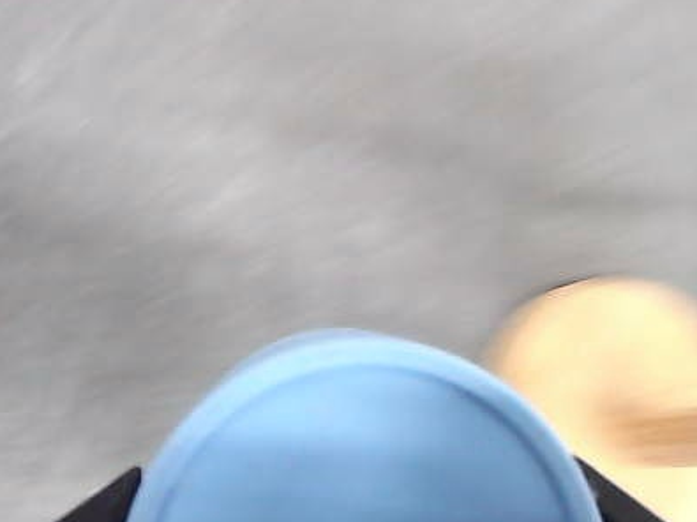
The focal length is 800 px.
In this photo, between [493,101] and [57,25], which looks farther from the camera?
[493,101]

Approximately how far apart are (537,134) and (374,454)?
0.332 metres

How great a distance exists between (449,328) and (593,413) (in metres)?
0.075

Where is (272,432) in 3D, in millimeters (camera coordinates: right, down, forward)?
(-9, 19, 90)

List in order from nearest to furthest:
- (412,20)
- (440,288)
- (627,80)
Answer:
(440,288), (412,20), (627,80)

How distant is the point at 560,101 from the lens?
410mm

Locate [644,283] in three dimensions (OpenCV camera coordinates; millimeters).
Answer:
(148, 11, 401)

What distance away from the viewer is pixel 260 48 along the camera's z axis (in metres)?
0.349

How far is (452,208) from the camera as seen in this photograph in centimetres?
36.8

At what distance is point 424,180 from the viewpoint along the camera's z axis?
36.5 cm

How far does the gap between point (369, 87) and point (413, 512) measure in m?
0.297

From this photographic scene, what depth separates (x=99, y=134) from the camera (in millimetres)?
311

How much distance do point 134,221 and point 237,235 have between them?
0.040 meters

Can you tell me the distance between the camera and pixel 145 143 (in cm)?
31.7

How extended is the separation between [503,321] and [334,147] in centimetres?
10.9

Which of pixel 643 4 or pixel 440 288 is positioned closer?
pixel 440 288

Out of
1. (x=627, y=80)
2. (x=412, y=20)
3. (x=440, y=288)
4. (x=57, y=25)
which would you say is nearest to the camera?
(x=57, y=25)

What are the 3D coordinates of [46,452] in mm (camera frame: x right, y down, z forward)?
(-103, 66, 274)

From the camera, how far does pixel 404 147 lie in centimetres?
36.6

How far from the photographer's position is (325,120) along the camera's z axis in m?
0.353

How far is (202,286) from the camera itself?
311mm

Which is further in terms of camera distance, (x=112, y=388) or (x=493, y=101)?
(x=493, y=101)
